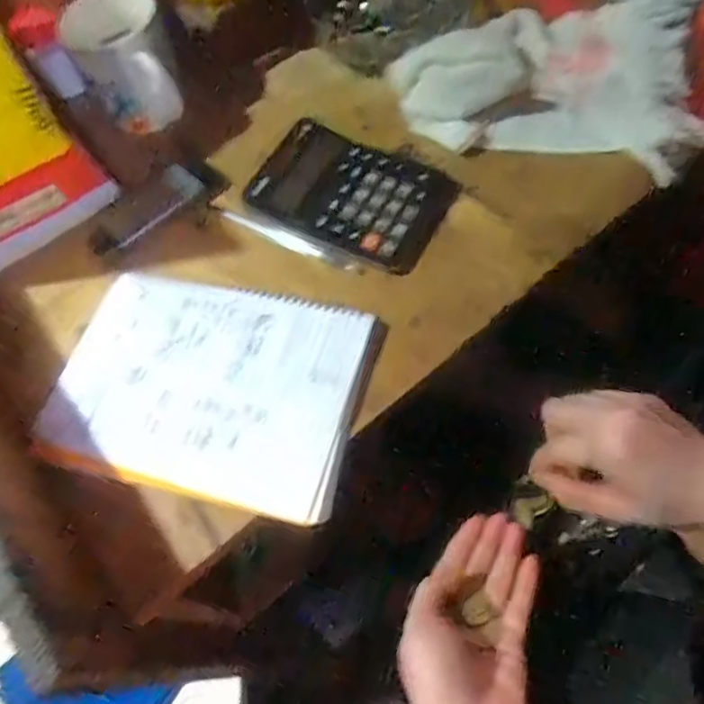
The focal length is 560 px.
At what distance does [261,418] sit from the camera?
374mm

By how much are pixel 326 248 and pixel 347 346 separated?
0.094 meters

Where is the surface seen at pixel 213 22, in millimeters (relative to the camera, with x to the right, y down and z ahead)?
(-125, -298, 506)

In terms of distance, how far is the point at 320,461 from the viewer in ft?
1.167

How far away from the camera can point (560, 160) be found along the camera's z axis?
46.6cm

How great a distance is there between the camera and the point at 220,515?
1.156ft

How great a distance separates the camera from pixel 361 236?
431mm

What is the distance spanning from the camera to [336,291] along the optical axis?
17.01 inches

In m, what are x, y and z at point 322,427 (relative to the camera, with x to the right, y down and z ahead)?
(-0.019, 0.049, 0.366)

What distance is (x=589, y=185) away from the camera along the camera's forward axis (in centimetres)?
46.6

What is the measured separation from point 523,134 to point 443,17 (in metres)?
0.154

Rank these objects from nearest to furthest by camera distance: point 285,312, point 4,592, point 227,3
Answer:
point 4,592
point 285,312
point 227,3

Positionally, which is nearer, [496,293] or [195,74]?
[496,293]

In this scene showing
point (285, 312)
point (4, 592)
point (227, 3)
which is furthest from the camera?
point (227, 3)

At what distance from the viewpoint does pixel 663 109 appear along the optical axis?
441 mm

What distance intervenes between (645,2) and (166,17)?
1.316 ft

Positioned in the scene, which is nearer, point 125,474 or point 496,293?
point 125,474

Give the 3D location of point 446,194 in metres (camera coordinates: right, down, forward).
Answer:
(0.075, -0.125, 0.445)

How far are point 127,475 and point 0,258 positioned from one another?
229mm

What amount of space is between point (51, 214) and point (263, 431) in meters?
0.270

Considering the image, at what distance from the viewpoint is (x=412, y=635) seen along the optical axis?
338 mm

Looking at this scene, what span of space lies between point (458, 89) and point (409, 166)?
9.3 centimetres

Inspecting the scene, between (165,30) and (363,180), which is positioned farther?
(165,30)
